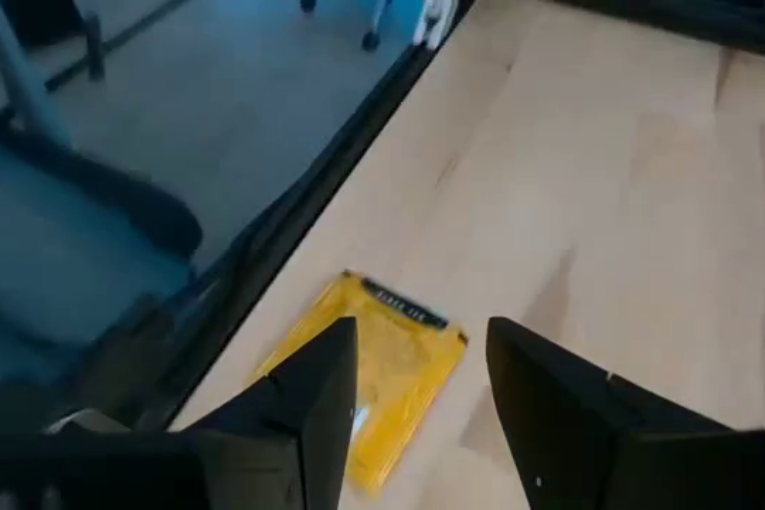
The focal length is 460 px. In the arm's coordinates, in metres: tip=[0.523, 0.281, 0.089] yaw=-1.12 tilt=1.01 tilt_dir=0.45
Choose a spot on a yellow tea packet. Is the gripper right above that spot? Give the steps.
Yellow tea packet: pixel (377, 371)
Spot straight below the gripper: (415, 432)
Error right in the picture ≈ -0.014 m
Error up in the picture ≈ 0.022 m
Picture right, in the arm's axes = (cos(yaw), sin(yaw)) = (cos(-1.12), sin(-1.12)) = (0.436, -0.900)
Picture up, in the arm's axes = (-sin(yaw), cos(yaw)) = (0.900, 0.436)
Move = error right × picture right + error up × picture up = -0.014 × (0.436, -0.900) + 0.022 × (0.900, 0.436) = (0.014, 0.022) m
Target = tip + move = (0.523, 0.281) + (0.014, 0.022) = (0.537, 0.303) m
Length of the move = √(0.014² + 0.022²) = 0.026 m
Lined up (within 0.02 m)? 0.026 ≥ 0.02, so no
